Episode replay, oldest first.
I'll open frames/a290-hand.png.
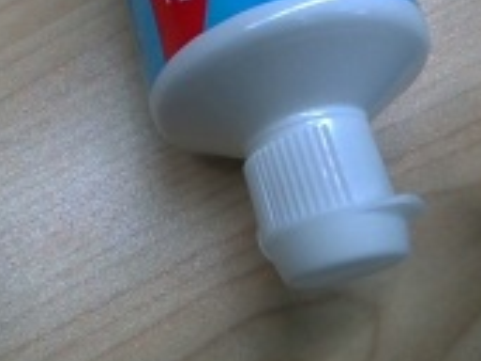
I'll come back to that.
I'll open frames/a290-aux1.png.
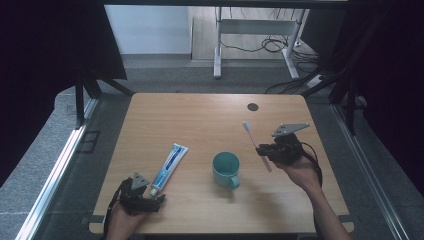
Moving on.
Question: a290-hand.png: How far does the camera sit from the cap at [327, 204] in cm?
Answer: 7.2 centimeters, roughly.

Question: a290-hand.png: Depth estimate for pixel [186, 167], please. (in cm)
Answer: 10.0 centimeters, roughly.

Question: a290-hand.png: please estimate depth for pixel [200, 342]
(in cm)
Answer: It's about 9.2 centimeters away.

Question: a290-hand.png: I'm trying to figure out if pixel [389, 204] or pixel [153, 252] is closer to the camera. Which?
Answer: Pixel [389, 204] sits closer.

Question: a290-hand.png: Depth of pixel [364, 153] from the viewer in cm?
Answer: Somewhere near 7.5 centimeters.

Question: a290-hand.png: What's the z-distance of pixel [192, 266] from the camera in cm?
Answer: Roughly 9.5 centimeters from the viewpoint.

